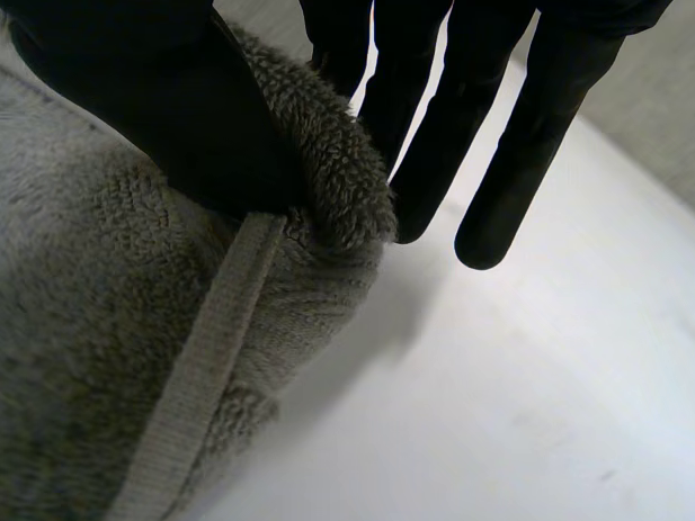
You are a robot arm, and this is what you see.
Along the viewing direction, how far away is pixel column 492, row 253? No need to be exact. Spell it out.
one hundred twenty-two millimetres
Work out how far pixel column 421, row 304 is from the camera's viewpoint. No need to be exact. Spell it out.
one hundred eighty millimetres
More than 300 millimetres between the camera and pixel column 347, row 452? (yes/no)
no
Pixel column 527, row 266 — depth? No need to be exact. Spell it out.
two hundred forty-seven millimetres
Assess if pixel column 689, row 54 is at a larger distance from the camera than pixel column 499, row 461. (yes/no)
yes
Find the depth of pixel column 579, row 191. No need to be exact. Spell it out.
three hundred eighty-two millimetres
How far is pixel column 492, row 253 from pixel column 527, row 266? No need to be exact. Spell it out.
one hundred thirty-nine millimetres
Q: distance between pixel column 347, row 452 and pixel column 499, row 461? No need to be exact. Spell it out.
fifty-six millimetres
